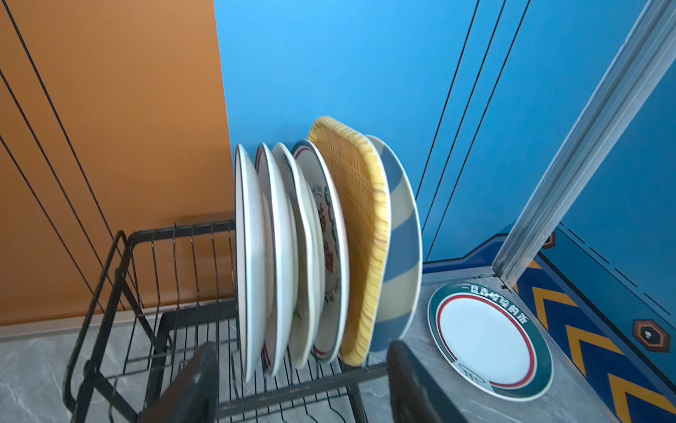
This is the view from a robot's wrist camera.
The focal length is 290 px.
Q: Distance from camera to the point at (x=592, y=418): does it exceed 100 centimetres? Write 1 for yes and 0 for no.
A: 0
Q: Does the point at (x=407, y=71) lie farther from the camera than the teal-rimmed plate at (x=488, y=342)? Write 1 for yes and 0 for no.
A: 0
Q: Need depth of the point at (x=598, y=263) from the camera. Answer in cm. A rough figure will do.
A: approx. 58 centimetres
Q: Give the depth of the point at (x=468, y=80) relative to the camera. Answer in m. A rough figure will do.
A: approx. 0.44 metres
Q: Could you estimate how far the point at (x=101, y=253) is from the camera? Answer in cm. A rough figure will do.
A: approx. 45 centimetres
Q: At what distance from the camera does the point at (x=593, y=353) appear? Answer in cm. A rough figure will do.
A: approx. 60 centimetres
